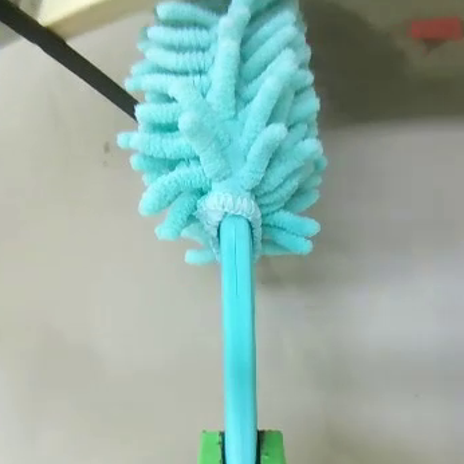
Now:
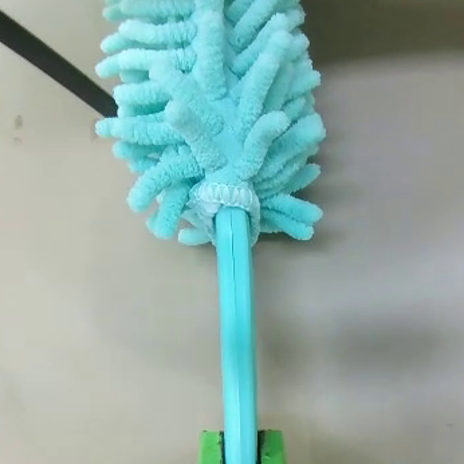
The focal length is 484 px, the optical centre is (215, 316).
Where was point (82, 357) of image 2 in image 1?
[150, 335]
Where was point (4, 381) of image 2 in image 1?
[84, 352]
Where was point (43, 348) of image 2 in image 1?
[119, 327]
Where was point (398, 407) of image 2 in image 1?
[383, 383]
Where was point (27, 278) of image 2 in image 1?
[109, 273]
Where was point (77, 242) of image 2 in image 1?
[151, 248]
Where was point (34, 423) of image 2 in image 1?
[106, 385]
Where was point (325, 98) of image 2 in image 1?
[344, 151]
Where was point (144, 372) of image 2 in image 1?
[198, 348]
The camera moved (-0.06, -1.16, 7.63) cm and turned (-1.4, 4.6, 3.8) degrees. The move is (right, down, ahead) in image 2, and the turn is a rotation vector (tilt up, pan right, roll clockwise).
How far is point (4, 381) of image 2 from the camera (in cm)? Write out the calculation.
Same point in image 1: (84, 352)
Lens distortion: too large to triangulate
Depth ≈ 25.2 cm
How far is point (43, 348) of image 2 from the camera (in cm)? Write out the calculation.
Same point in image 1: (119, 327)
Lens distortion: too large to triangulate
Depth ≈ 24.3 cm
